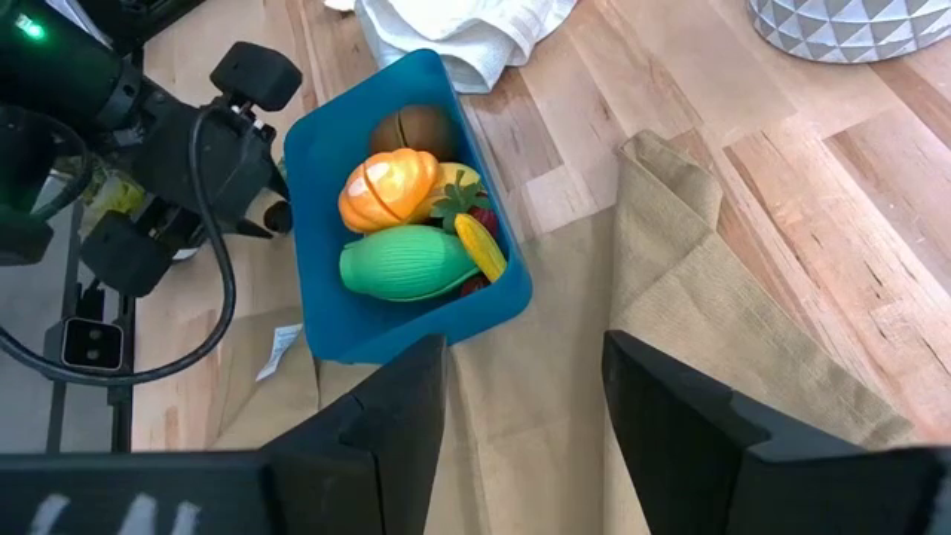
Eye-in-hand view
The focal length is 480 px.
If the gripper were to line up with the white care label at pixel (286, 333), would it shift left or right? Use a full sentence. The lateral correction needed for the white care label at pixel (286, 333) is to the left.
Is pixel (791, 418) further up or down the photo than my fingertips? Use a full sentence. Pixel (791, 418) is further down in the photo.
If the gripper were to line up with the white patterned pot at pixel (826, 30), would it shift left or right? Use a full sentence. The lateral correction needed for the white patterned pot at pixel (826, 30) is to the right.
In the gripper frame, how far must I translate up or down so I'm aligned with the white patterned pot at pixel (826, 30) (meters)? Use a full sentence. From the hand camera's perspective, the white patterned pot at pixel (826, 30) is offset from the gripper centerline by 0.086 m up.
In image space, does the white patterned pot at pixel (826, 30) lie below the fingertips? No.
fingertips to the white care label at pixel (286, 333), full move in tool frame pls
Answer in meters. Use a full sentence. The hand-frame displacement from the fingertips to the white care label at pixel (286, 333) is 0.159 m left, 0.115 m down and 0.222 m forward.
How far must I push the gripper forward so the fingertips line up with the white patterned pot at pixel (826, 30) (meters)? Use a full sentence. Moving straight along its axis, the tool tip reaches the level of the white patterned pot at pixel (826, 30) after 0.194 m.
